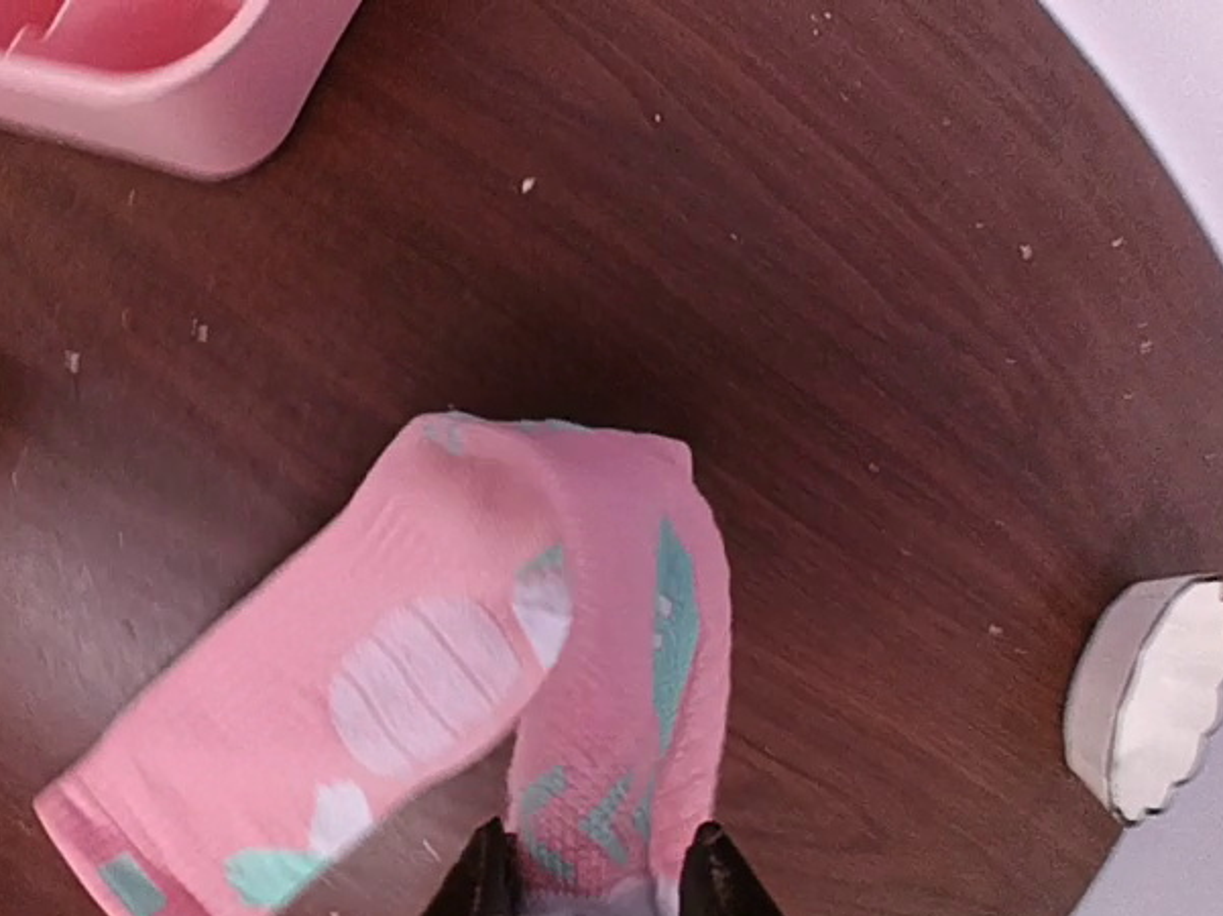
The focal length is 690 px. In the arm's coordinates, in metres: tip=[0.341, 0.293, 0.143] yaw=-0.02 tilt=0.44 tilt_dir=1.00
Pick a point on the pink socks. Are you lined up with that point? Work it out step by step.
Pink socks: pixel (436, 693)
Where the gripper would land: (599, 854)
Error right in the picture ≈ -0.023 m
Error up in the picture ≈ -0.008 m (measured in the arm's xy plane; from this camera angle, the point appears above the landing spot)
Picture right, in the arm's axes = (cos(yaw), sin(yaw)) = (cos(-0.02), sin(-0.02)) = (1.000, -0.020)
Picture up, in the arm's axes = (-sin(yaw), cos(yaw)) = (0.020, 1.000)
Move = error right · picture right + error up · picture up = -0.023 · (1.000, -0.020) + (-0.008) · (0.020, 1.000) = (-0.023, -0.008) m
Goal = tip + move = (0.341, 0.293) + (-0.023, -0.008) = (0.318, 0.285) m
Length of the move = √((-0.023)² + (-0.008)²) = 0.024 m
Lined up (within 0.02 m)? 0.024 ≥ 0.02, so no
